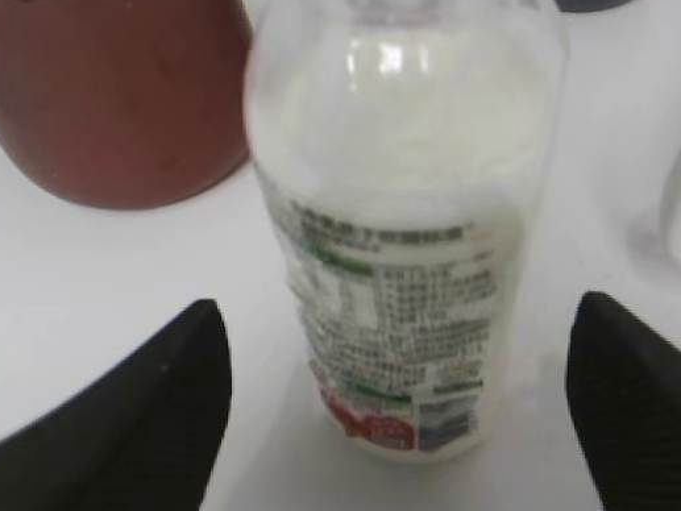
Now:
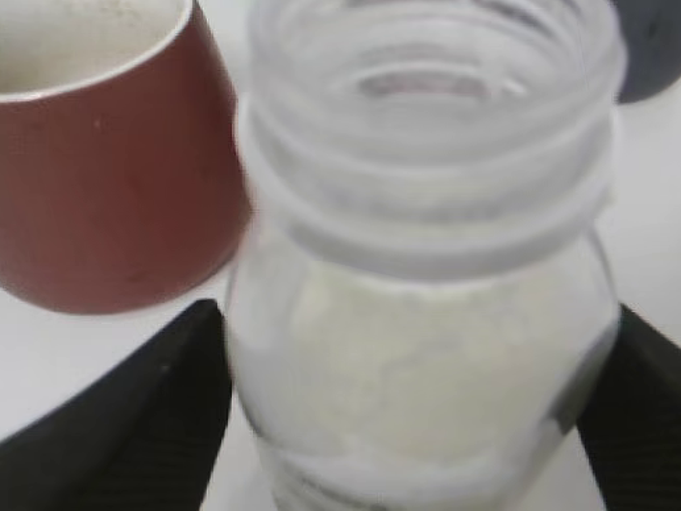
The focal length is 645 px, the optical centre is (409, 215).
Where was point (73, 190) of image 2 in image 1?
[106, 73]
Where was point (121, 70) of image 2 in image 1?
out of view
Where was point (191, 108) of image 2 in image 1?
[205, 0]
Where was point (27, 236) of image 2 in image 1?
[66, 123]
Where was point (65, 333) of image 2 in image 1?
[102, 227]
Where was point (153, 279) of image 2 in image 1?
[180, 169]
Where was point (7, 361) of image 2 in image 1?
[52, 252]
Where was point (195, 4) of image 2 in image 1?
out of view
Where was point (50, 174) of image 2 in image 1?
[86, 57]
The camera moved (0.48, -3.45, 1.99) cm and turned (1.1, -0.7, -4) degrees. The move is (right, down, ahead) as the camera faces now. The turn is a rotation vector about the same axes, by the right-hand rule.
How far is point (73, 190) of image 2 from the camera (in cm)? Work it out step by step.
Same point in image 1: (106, 73)
Lens distortion: small
With the camera's turn undone = (106, 73) rotated by (-1.1, 0.7, 4) degrees = (127, 66)
Parallax in y = 66 - 190 = -124 px
Pixels from centre = 66 - 215 = -149 px
Depth = (focal length * move down - pixels from centre * move ahead) / parallax = (645 * (-3.45) - (-149) * 1.99) / (-124) = (-2225.25 - (-296.51)) / (-124) = -1928.74 / (-124) = 15.6 cm
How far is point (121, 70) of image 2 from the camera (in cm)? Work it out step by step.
Same point in image 1: out of view, so can't triangulate
Estimated depth ~ 14.9 cm
